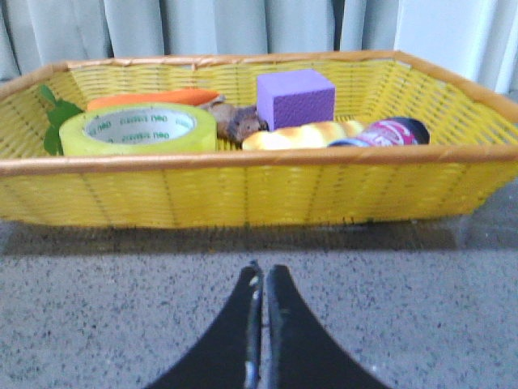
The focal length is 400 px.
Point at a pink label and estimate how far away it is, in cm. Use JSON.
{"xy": [384, 133], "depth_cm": 27.5}
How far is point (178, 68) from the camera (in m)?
0.454
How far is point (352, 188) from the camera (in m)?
0.227
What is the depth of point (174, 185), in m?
0.221
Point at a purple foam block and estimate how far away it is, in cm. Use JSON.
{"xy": [297, 97], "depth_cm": 34.5}
